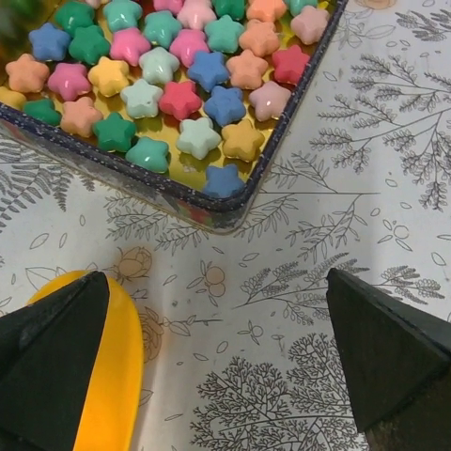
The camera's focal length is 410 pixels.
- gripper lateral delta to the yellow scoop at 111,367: 44 millimeters to the left
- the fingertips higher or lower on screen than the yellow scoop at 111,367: higher
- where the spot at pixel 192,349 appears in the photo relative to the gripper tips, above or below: below
